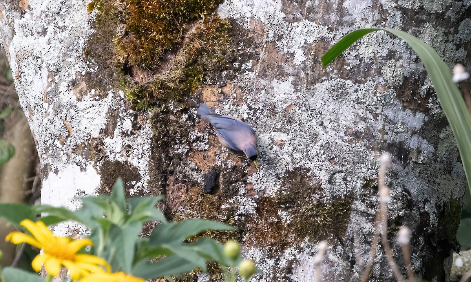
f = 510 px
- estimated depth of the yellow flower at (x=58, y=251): 48 centimeters.
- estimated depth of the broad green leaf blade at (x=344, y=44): 71 centimeters.
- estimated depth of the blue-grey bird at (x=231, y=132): 86 centimeters.
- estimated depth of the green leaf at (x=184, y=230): 50 centimeters.
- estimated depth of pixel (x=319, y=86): 88 centimeters.
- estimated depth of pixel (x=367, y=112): 87 centimeters.
